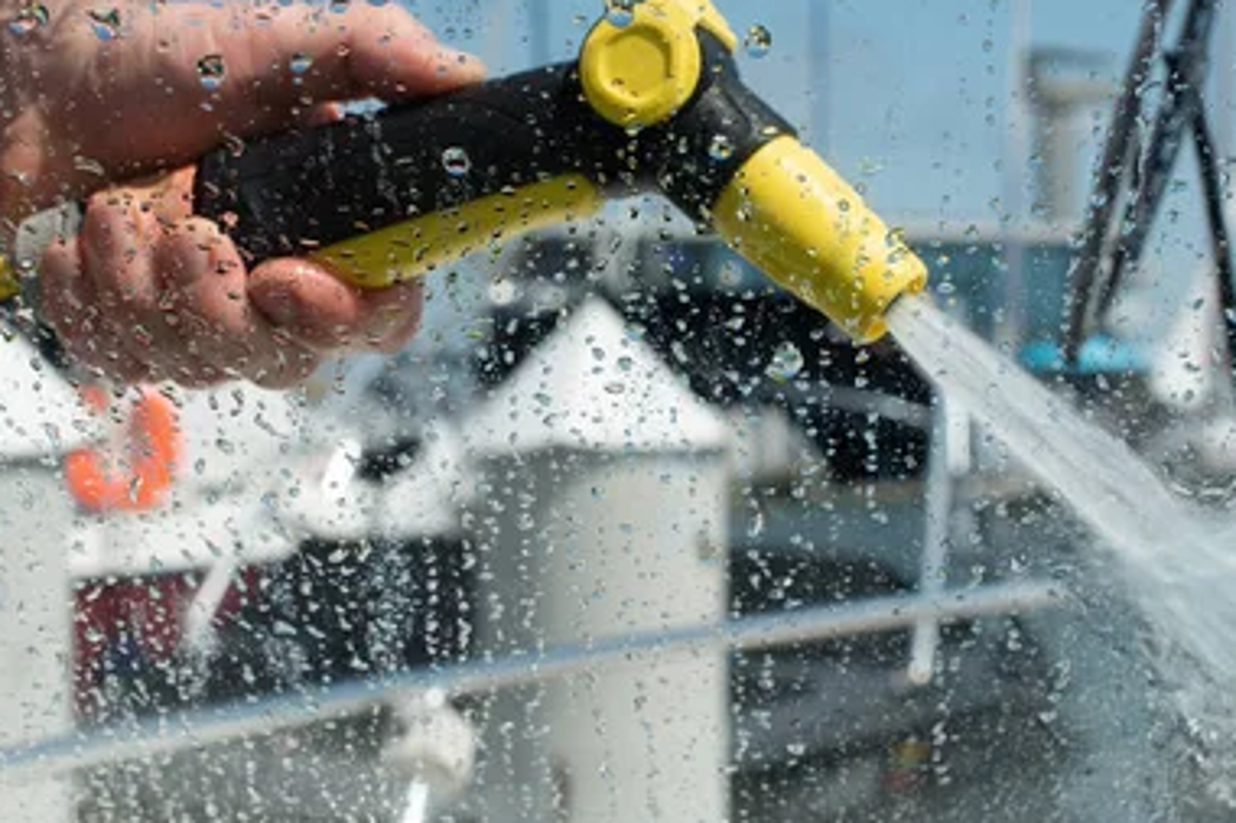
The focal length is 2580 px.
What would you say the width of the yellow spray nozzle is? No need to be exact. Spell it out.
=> three centimetres
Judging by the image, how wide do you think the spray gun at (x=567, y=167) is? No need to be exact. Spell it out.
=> five centimetres
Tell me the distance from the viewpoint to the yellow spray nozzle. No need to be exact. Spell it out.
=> sixty centimetres
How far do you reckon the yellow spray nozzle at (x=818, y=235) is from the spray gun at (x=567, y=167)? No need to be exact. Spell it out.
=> seven centimetres
